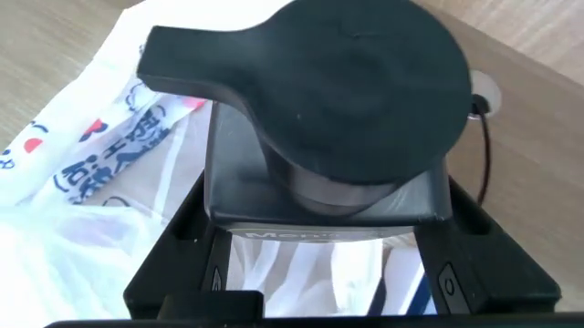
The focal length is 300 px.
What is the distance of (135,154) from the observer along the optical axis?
0.259m

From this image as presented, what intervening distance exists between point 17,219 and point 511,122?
0.422 meters

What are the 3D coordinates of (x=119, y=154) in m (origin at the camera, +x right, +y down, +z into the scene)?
(-0.143, -0.007, 0.253)

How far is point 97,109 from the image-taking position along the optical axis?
231mm

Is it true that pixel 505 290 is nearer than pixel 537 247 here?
Yes

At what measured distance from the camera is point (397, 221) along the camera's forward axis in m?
0.076

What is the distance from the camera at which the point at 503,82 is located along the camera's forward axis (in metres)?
0.302

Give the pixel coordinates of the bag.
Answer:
[82, 182]

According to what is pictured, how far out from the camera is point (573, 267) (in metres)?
0.257

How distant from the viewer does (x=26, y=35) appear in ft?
0.982

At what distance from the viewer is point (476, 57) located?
309 mm

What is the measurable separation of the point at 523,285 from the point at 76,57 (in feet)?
1.217

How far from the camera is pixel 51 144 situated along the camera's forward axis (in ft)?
0.679

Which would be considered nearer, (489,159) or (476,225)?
(476,225)

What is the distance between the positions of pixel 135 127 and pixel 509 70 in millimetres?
370

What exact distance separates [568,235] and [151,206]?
0.367 metres

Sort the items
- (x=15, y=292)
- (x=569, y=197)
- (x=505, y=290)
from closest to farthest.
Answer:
1. (x=505, y=290)
2. (x=15, y=292)
3. (x=569, y=197)

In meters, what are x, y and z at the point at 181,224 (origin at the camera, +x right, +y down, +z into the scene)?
(-0.031, 0.018, 0.087)
